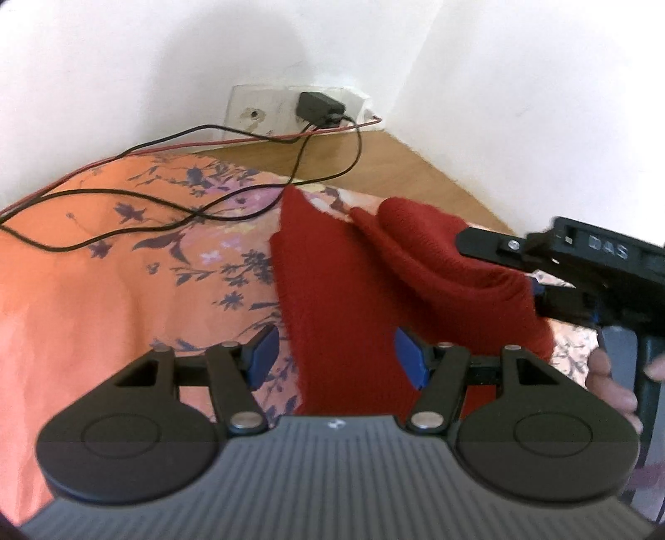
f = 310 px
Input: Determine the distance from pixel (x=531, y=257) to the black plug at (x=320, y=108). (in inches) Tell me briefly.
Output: The black plug at (x=320, y=108) lies at a distance from pixel (x=531, y=257) of about 14.6 inches.
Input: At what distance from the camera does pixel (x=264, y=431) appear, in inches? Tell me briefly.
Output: The depth of pixel (x=264, y=431) is 2.3 inches.
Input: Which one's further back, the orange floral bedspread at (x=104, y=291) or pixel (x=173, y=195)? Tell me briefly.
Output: Of the orange floral bedspread at (x=104, y=291) and pixel (x=173, y=195), the camera is farther from pixel (x=173, y=195).
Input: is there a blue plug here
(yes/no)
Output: No
